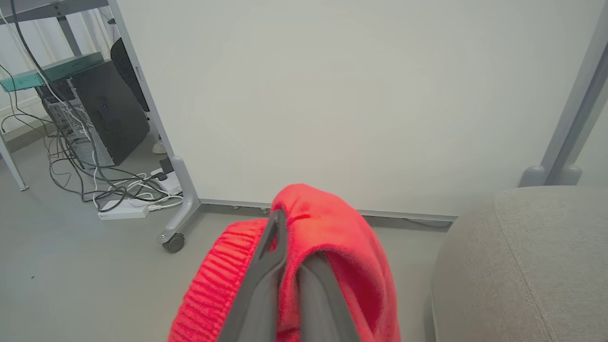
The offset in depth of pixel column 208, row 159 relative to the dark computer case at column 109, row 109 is -57 centimeters.
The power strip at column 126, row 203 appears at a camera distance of 103 centimeters.
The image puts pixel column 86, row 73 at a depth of 124 centimeters.
